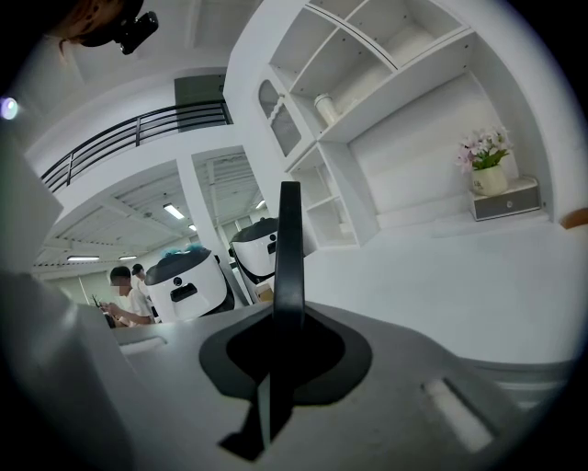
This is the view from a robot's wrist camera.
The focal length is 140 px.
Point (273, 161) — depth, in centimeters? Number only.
134.2

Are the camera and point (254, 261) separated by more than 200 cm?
no

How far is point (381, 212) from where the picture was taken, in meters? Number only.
0.656

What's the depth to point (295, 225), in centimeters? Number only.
9.5

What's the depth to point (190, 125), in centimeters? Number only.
164.4

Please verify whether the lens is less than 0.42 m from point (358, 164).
no

